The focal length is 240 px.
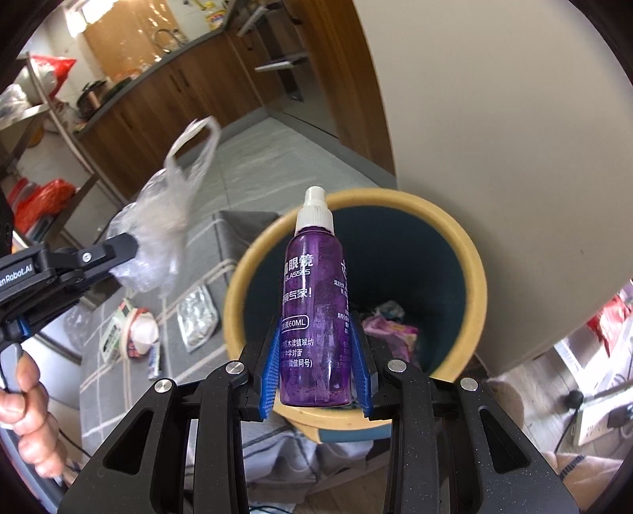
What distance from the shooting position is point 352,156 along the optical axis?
708mm

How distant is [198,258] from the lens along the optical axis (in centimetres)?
37.1

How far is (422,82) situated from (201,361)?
15.04 inches

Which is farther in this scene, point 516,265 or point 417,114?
point 417,114

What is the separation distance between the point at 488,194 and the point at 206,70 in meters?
1.67

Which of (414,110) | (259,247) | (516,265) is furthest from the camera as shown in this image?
(259,247)

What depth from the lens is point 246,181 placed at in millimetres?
966

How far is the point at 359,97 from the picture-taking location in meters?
0.44

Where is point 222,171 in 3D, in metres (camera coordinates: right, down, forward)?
(-0.493, -0.467, 1.139)

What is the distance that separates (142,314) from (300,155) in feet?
2.79

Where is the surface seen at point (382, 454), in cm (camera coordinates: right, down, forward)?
(10.8, 32.0, 29.9)

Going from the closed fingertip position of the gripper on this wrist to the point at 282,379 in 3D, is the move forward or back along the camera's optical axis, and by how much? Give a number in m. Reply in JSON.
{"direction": "back", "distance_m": 0.031}

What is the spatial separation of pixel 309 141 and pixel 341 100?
1.679 feet

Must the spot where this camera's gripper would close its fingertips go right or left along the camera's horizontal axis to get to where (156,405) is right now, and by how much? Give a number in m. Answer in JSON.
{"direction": "left", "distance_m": 0.051}

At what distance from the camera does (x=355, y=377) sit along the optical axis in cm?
8.8

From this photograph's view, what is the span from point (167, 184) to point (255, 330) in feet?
0.60

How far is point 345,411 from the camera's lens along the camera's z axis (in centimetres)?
15.4

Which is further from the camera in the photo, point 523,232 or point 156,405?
point 523,232

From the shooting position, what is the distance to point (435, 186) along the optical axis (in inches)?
9.85

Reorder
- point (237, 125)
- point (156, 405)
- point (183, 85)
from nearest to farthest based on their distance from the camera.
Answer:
point (156, 405)
point (183, 85)
point (237, 125)

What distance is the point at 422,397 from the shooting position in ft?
0.20

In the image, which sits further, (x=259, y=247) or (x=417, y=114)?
(x=259, y=247)

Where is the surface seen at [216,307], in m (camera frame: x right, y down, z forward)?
(-0.131, 0.059, 0.294)

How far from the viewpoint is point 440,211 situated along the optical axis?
22.6 cm

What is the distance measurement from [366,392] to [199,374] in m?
0.25

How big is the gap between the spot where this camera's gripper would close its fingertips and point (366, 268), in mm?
249

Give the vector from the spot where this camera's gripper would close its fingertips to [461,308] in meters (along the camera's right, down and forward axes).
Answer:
(0.131, 0.007, 0.063)
